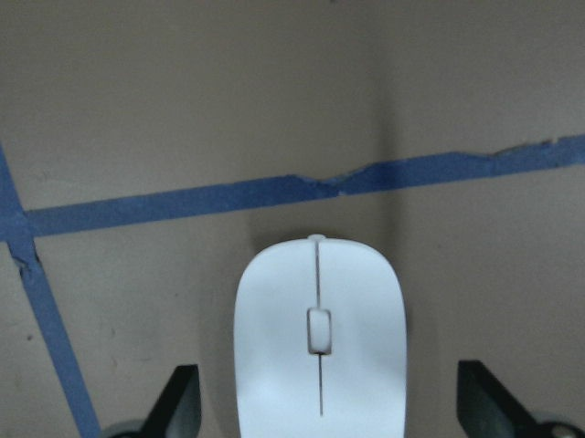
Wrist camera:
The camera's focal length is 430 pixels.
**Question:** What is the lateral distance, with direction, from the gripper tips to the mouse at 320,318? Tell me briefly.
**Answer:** Around 0.3 centimetres to the left.

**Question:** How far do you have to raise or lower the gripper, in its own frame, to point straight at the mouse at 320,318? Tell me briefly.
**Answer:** Nudge it 2.8 centimetres up.

